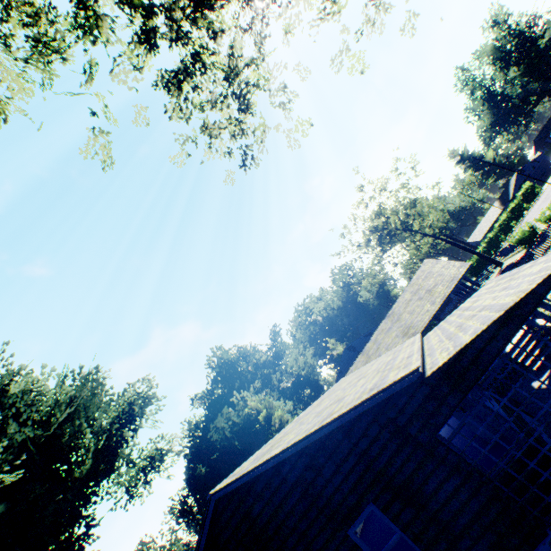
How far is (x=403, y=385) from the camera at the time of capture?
6164 millimetres

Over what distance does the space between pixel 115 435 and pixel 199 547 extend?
2601 centimetres

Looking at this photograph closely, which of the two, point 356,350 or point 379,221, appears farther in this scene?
point 379,221

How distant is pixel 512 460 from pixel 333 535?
4.47 metres

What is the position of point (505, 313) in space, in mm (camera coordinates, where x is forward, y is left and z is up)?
(5524, -4496, -743)

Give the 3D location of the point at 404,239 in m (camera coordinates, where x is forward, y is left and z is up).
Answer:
(73.81, -33.42, 9.13)

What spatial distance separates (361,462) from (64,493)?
3091 centimetres

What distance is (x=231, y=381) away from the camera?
168ft

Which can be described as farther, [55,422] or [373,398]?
[55,422]

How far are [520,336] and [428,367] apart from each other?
1072 cm

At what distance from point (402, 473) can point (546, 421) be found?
3.07 m

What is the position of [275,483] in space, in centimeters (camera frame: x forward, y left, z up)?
(777, -1, -571)

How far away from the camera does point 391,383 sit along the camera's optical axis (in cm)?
620

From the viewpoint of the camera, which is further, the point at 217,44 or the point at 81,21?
the point at 217,44

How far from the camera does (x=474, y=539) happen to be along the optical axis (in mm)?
5725

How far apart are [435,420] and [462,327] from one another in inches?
119

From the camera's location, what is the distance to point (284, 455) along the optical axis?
7.20m

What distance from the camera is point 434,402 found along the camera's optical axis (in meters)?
5.89

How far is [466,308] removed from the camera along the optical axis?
35.2 feet

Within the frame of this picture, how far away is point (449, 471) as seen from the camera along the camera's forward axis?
6045 millimetres

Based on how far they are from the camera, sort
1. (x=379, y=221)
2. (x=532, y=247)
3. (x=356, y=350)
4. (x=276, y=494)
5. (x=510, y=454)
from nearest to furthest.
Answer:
(x=510, y=454) < (x=276, y=494) < (x=532, y=247) < (x=356, y=350) < (x=379, y=221)

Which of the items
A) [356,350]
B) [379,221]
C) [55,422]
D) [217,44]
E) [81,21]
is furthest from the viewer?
[379,221]

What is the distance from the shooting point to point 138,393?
29687mm
